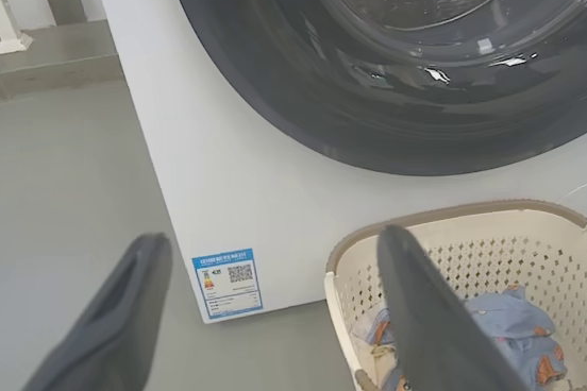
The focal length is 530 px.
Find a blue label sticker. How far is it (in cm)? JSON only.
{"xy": [224, 270], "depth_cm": 57.3}
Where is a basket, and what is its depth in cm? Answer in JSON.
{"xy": [507, 243], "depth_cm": 60.0}
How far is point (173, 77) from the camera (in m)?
0.43
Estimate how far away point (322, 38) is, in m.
0.42
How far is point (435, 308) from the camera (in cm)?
8.4
